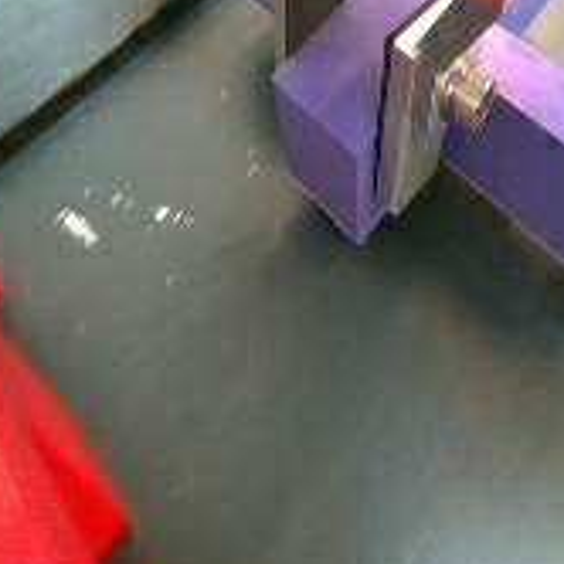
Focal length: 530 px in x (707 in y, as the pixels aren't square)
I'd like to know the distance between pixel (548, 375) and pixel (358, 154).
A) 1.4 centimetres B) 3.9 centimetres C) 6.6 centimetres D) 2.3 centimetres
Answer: C
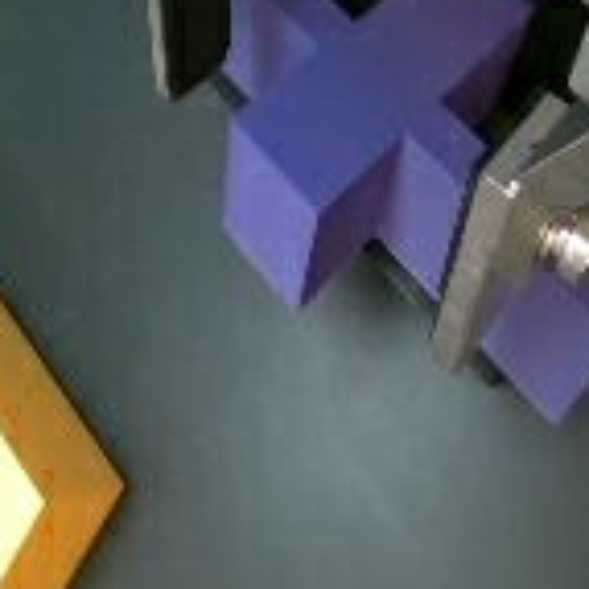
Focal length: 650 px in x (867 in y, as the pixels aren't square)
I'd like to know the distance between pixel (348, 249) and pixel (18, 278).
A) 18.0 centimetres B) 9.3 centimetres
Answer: A
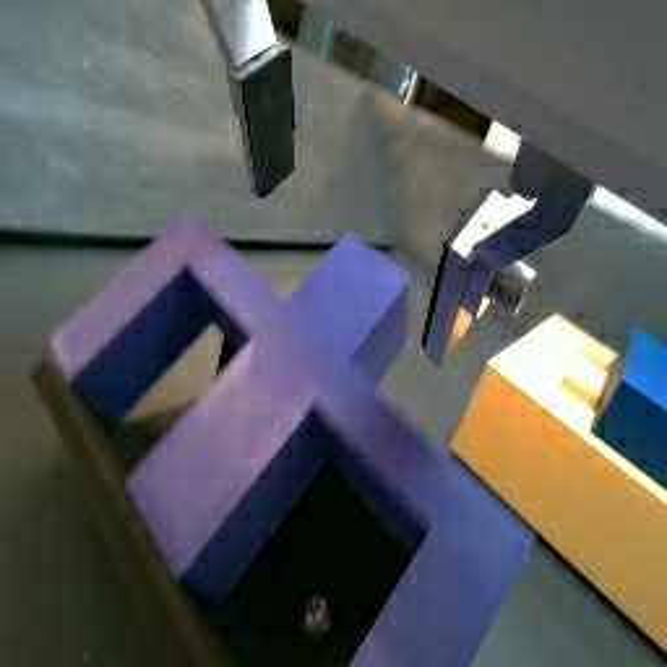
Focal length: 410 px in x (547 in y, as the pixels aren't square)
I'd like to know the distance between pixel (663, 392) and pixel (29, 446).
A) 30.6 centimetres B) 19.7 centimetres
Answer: A
